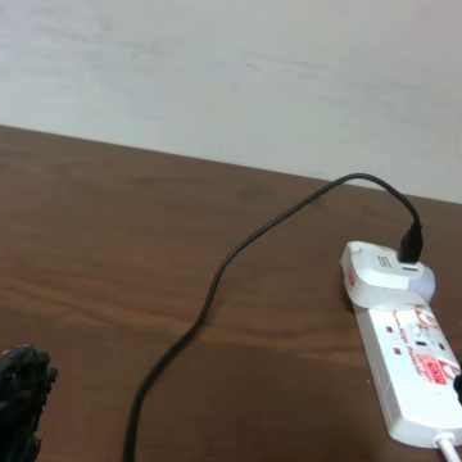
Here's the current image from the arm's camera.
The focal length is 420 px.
Prompt: Where does the white adapter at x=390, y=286 sit, left or right, with respect to the gripper?
Response: right

Prompt: Along the viewing direction, how far away is the white adapter?
Response: 33.6 cm

